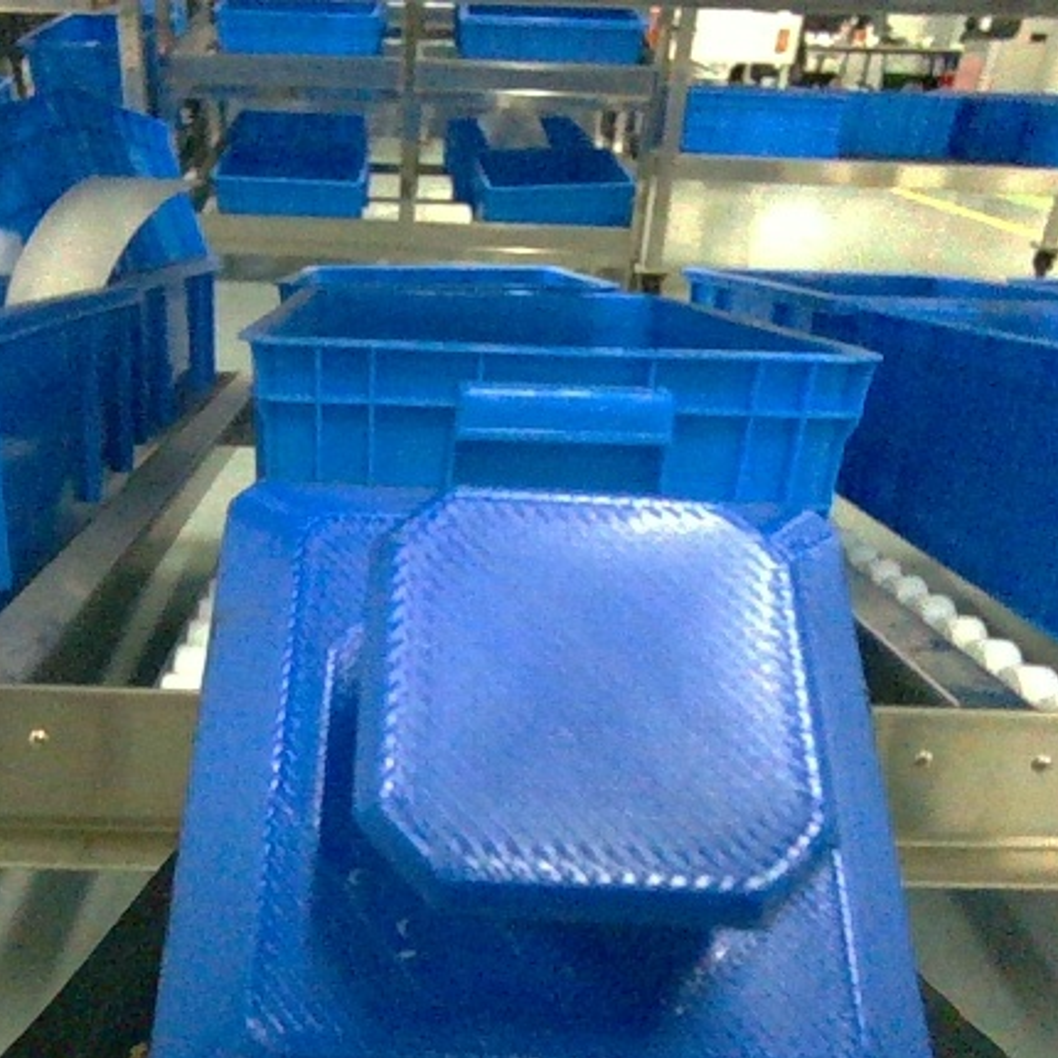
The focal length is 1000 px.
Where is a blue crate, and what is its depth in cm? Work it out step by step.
Position in the image: (581, 392)
Opposite edges: (257, 376), (859, 408)
Size in the image = sqrt((859 - 257)**2 + (408 - 376)**2) = 603 px
Physical size ~ 30.3 cm
Depth = focal length * physical size / size in the image = 1000 * 30.3 / 603 = 50.2 cm
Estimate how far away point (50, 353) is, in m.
0.624
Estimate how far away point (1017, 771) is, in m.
0.477
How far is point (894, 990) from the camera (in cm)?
6.2
